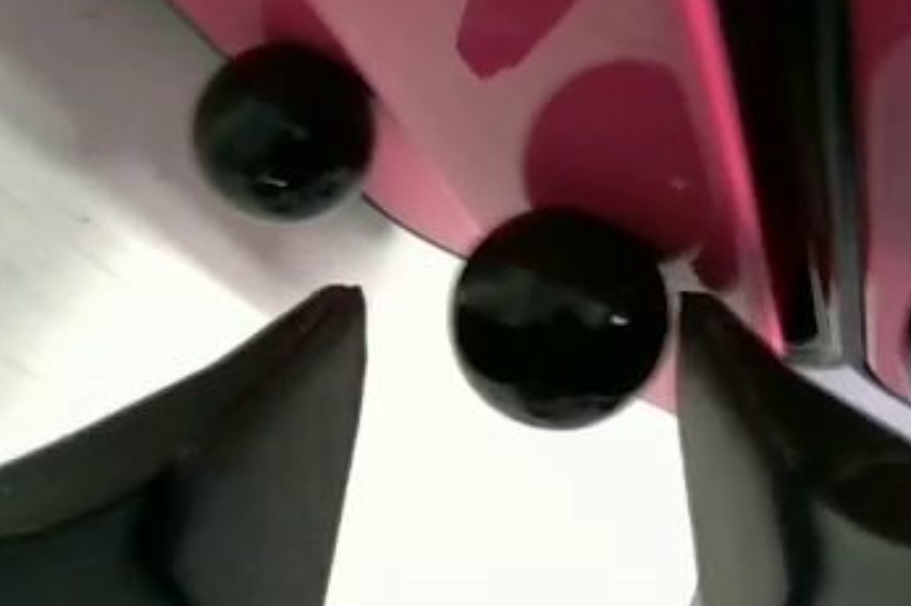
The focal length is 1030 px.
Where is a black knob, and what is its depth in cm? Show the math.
Location: (557, 310)
Edge pixels: (511, 416), (607, 223)
Span in pixels = sqrt((607 - 511)^2 + (416 - 223)^2) = 216 px
Real span ≈ 2.8 cm
Distance = focal length * real span / span in pixels = 1030 * 2.8 / 216 = 13.4 cm
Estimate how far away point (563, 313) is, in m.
0.128
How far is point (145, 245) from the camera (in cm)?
19.8
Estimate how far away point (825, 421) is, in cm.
9.4
